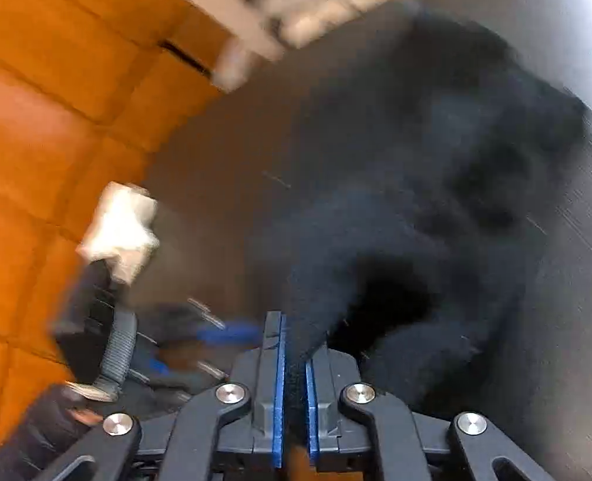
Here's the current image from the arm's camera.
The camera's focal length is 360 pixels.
the spot at <109, 87> farther than the spot at <180, 440> by ... 1.035 m.
the spot at <20, 172> farther than the spot at <538, 20> by ... 0.668 m.
the spot at <36, 148> distance to camera ... 0.925 m.
est. distance the spot at <80, 229> to the spot at <538, 20> ... 1.231 m.
distance from camera to the spot at <97, 17> ... 1.052 m.
the spot at <80, 229> range from camera ... 1.027 m.
